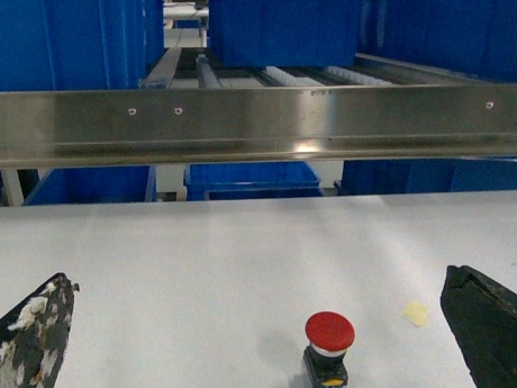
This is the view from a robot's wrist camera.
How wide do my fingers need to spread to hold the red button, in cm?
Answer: To fit around the red button, the fingers should spread 3.7 centimeters.
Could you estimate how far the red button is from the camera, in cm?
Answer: In this image, the depth of the red button is roughly 35.2 centimeters.
